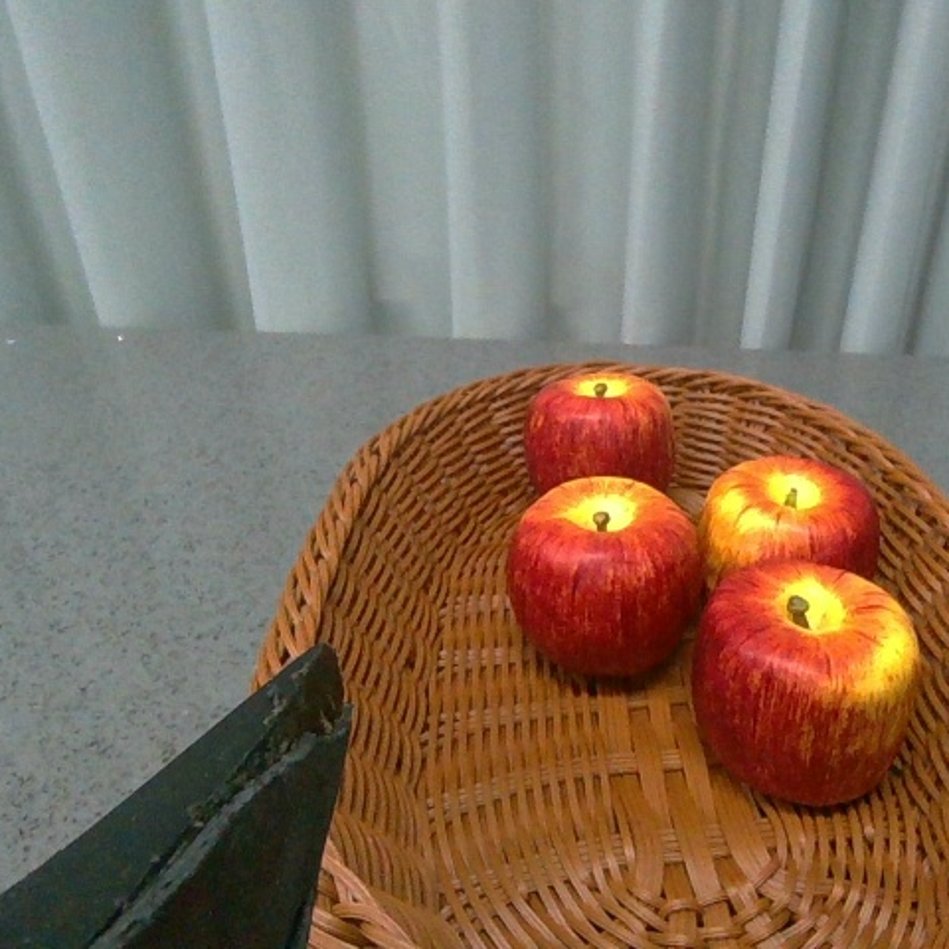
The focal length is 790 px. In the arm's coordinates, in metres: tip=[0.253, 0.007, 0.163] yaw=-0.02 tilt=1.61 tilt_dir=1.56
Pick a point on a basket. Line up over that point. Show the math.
Basket: pixel (412, 515)
Spot straight below the gripper: below the image
Offset right in the image ≈ -0.080 m
Offset up in the image ≈ 0.217 m
Image right, in the arm's axes = (cos(yaw), sin(yaw)) = (cos(-0.02), sin(-0.02)) = (1.000, -0.020)
Image up, in the arm's axes = (-sin(yaw), cos(yaw)) = (0.020, 1.000)
Move = offset right × image right + offset up × image up = -0.080 × (1.000, -0.020) + 0.217 × (0.020, 1.000) = (-0.076, 0.219) m
Goal = tip + move = (0.253, 0.007) + (-0.076, 0.219) = (0.177, 0.226) m
Distance to move = √((-0.076)² + 0.219²) = 0.232 m
Lined up before the move (within 0.02 m)? 0.232 ≥ 0.02, so no
